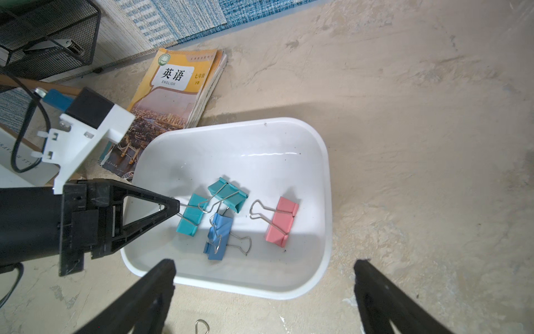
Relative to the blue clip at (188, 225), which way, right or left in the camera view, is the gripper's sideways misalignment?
Right
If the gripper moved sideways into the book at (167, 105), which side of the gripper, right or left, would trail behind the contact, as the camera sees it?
Right
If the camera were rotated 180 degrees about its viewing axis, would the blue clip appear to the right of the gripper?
Yes
